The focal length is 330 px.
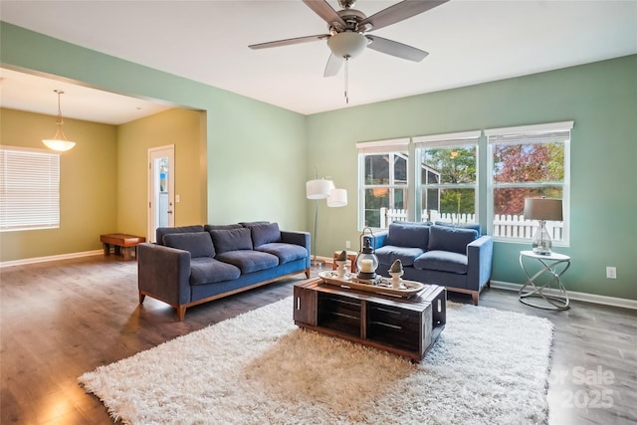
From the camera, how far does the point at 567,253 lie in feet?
13.1

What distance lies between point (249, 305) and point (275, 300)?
318 mm

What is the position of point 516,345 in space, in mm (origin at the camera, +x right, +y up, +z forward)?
(1589, -1073, 2615)

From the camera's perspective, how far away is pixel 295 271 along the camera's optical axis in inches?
183

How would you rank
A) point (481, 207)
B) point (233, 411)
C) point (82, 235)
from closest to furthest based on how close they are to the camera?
point (233, 411) < point (481, 207) < point (82, 235)

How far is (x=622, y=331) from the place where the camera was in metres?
2.96

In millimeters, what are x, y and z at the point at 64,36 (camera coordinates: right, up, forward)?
(-2558, 1772, 3271)

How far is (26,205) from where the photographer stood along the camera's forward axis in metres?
6.07

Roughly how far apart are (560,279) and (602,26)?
2.76 meters

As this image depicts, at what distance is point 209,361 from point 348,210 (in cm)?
393

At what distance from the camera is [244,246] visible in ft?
14.7

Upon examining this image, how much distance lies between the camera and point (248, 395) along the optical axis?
1.95 metres

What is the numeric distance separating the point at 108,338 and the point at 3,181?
16.8ft

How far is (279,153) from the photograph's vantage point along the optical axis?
588 cm

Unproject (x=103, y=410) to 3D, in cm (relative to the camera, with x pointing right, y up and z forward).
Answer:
(-123, -113, 186)

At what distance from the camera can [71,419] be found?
178 cm

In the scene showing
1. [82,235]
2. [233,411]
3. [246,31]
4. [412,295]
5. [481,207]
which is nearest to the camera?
[233,411]

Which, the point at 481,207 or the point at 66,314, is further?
the point at 481,207

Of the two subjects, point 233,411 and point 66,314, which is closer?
point 233,411

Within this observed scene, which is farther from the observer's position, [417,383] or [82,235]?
[82,235]

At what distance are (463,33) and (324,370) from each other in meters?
3.22

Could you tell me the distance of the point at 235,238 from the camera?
4.38 m

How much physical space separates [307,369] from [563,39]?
3915 mm
